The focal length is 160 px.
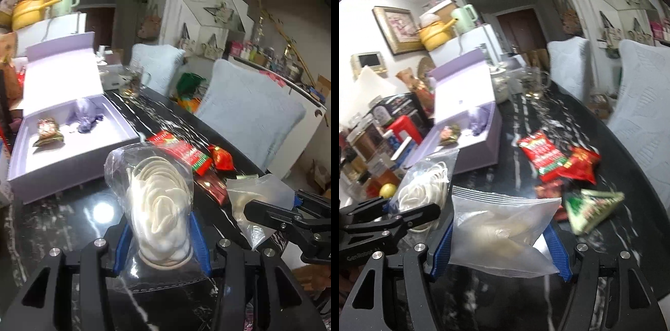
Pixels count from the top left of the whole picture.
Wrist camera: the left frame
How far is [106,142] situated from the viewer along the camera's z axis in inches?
11.95

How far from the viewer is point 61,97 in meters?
0.298

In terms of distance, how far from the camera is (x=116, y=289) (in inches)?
5.10

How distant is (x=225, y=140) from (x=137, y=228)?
36.6 cm

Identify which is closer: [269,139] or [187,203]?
[187,203]

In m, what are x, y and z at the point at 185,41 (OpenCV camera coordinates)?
(0.285, -1.676, 1.599)

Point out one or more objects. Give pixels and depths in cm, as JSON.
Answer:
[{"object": "snack packets", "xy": [187, 155], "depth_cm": 29.8}, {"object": "lavender box", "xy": [73, 175], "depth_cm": 20.7}]

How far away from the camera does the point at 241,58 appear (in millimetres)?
1250

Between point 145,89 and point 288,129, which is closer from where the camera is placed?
point 288,129

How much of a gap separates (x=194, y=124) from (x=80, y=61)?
38.9cm

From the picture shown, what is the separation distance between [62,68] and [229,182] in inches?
18.96

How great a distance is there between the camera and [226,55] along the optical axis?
1.991 m

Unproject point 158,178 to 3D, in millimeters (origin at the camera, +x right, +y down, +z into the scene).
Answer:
(-5, 10, 118)

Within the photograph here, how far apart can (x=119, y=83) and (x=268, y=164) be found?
0.618 m

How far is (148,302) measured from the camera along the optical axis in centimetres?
12.5

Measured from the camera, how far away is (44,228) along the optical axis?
0.521ft

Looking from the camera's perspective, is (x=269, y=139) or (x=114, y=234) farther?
(x=269, y=139)

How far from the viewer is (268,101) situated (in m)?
0.480
